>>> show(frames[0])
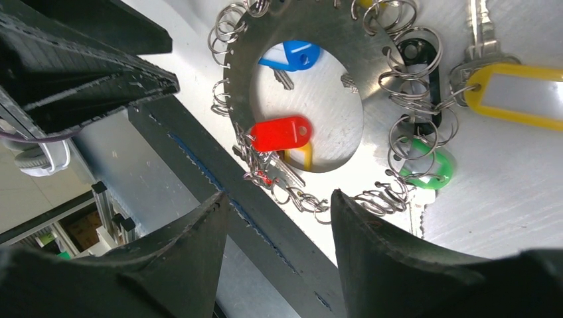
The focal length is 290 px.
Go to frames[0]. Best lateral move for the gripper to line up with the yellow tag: right.
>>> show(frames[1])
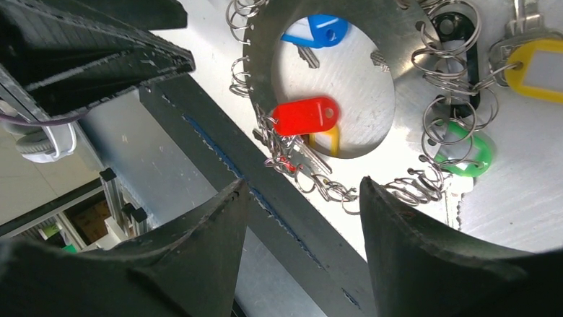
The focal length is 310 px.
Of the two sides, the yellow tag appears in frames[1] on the right.
